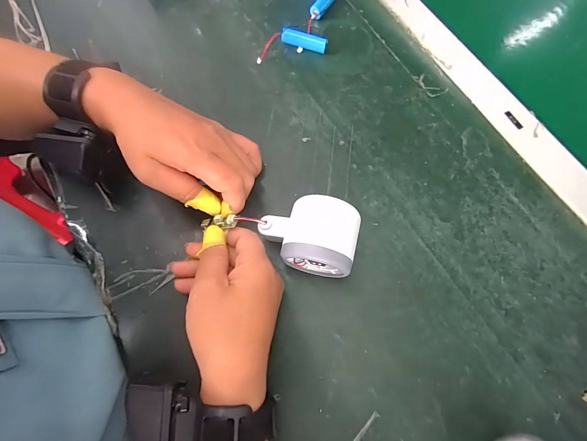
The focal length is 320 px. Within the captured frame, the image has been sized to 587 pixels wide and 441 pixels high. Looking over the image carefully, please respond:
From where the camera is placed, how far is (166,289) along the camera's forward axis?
29.3 cm

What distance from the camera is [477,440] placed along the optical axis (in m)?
0.239

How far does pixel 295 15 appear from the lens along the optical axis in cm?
38.8

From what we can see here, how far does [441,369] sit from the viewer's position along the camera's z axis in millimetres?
260

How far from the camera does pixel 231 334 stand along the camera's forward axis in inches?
8.27

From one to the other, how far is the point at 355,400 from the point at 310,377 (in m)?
0.040

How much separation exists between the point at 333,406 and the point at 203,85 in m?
0.341

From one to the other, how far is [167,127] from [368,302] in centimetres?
21.5

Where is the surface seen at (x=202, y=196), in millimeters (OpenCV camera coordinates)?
(-76, -19, 278)

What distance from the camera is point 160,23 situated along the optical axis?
40.1 centimetres

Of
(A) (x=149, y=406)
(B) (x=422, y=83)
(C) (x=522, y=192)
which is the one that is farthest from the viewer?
(B) (x=422, y=83)

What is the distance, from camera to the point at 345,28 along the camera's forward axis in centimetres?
37.9

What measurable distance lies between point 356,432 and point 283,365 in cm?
7.7

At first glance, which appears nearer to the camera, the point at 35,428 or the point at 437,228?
the point at 35,428

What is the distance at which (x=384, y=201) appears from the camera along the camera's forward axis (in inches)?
12.22

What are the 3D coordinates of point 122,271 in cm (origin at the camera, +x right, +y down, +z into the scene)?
(-15.3, 4.6, 30.0)

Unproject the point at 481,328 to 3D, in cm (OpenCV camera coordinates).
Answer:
(16.4, 9.4, 26.9)

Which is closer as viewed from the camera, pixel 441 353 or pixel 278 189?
pixel 441 353

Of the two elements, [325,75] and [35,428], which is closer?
[35,428]

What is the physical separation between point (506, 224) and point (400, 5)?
0.281m

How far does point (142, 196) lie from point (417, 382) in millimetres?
299

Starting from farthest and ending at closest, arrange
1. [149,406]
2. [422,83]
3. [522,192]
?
[422,83] > [522,192] > [149,406]

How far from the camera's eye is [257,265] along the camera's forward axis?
238 mm
